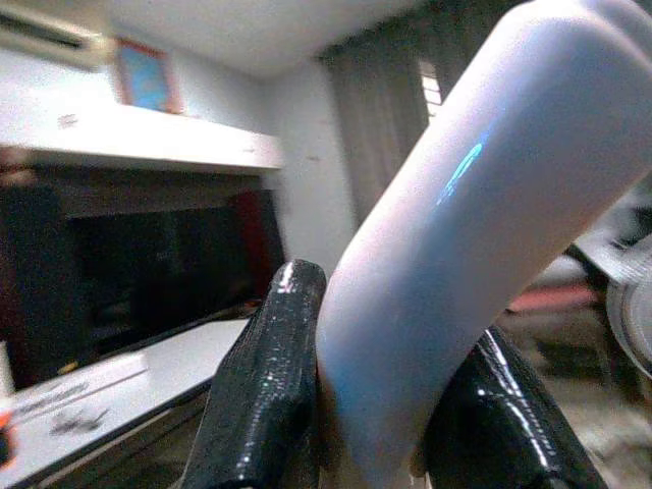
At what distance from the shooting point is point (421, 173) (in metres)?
0.061

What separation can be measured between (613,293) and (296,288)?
112.7 centimetres

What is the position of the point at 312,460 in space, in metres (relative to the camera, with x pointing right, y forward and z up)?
(-0.002, 0.057, -0.030)

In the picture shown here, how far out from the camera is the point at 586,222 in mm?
63

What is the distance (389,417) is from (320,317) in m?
0.018

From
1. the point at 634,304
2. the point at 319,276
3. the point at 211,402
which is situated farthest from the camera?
the point at 634,304

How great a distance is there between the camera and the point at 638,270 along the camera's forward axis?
3.077 feet

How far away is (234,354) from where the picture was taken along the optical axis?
2.42 inches

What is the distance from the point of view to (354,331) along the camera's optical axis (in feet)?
0.200

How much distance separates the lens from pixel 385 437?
6.3cm

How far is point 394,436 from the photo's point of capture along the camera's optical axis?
63 millimetres

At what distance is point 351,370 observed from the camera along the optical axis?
62 millimetres

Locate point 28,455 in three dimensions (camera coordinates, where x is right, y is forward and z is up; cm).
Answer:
(-62.2, 85.8, -44.3)

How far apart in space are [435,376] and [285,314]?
0.081 feet

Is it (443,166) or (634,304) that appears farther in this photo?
(634,304)

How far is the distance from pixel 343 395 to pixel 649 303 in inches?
43.95

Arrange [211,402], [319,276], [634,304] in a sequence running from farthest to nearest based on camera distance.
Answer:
[634,304] > [319,276] > [211,402]

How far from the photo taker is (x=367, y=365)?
0.200ft

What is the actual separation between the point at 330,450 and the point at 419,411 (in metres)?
0.016

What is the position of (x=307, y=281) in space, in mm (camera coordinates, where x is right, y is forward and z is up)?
(-3, 75, -7)

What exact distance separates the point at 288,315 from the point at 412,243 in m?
0.023

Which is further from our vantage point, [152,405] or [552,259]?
[152,405]
